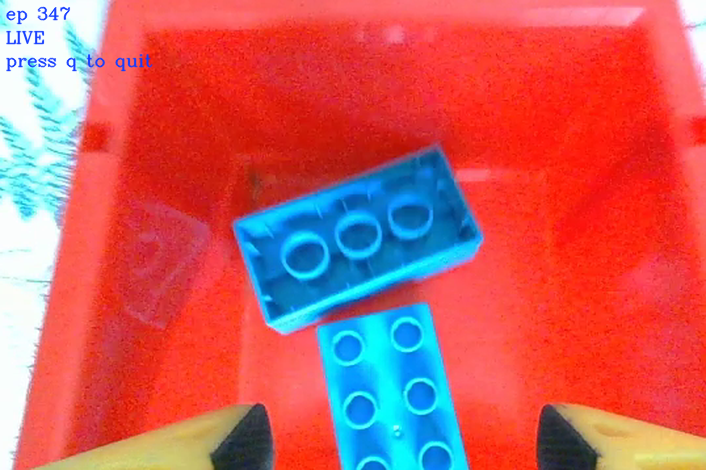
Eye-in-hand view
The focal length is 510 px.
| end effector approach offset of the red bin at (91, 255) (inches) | 0.8 |
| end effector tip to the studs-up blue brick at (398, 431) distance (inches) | 1.4 |
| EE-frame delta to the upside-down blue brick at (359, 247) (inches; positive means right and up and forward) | -0.5, 0.4, 2.2 |
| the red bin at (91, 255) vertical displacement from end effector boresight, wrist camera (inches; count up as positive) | 1.0 |
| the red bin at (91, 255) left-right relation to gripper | left |
